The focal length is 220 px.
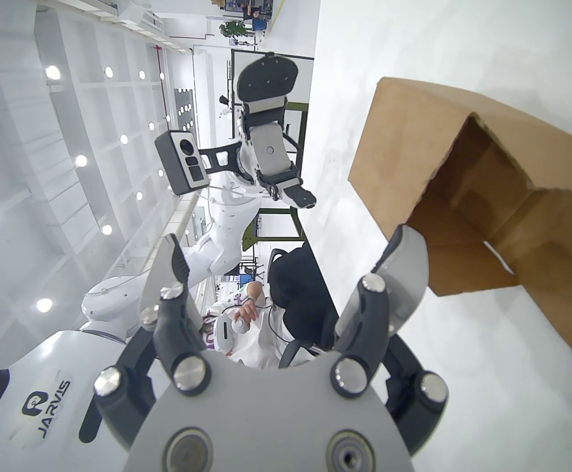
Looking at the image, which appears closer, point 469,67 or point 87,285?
point 469,67

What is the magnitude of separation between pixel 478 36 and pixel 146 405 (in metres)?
0.275

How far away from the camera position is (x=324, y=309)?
30.25 inches

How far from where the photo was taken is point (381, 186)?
13.9 centimetres

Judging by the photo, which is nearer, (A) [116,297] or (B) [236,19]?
(A) [116,297]

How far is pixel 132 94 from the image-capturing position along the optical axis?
469.1 centimetres

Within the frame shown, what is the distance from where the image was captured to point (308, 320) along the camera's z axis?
0.787 m

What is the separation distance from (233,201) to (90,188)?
5.448m

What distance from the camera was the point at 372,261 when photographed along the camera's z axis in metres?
0.296

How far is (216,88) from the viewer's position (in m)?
5.284

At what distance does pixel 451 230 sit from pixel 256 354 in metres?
0.941

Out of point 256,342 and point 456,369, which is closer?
point 456,369

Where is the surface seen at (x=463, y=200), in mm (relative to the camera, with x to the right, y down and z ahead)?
(135, -16, 156)

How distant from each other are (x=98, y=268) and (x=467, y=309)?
5710 millimetres

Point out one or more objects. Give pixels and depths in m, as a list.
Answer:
- carton (468, 179): 0.151 m

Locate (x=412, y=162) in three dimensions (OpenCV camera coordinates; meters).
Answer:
(0.069, -0.032, 0.113)

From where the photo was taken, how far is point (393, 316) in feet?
0.245

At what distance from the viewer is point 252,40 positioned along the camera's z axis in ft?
14.233
